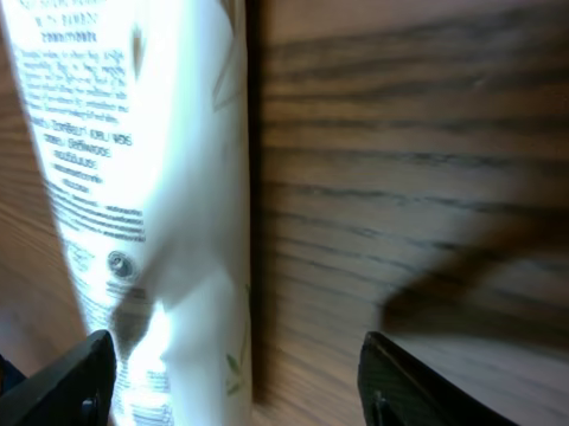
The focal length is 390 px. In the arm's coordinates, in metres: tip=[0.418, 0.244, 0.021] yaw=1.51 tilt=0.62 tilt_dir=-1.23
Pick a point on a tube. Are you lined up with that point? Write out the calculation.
Tube: at (128, 65)
Going straight down, the gripper lands at: (284, 284)
Error right in the image ≈ -0.024 m
Error up in the image ≈ 0.065 m
Image right, in the arm's axes = (cos(yaw), sin(yaw)) = (cos(1.51), sin(1.51)) = (0.061, 0.998)
Image up, in the arm's axes = (-sin(yaw), cos(yaw)) = (-0.998, 0.061)
Move = error right × image right + error up × image up = -0.024 × (0.061, 0.998) + 0.065 × (-0.998, 0.061) = (-0.066, -0.020) m
Target = tip + move = (0.418, 0.244) + (-0.066, -0.020) = (0.352, 0.224) m
Distance to move = √((-0.066)² + (-0.020)²) = 0.069 m
Lined up (within 0.02 m)? 0.069 ≥ 0.02, so no
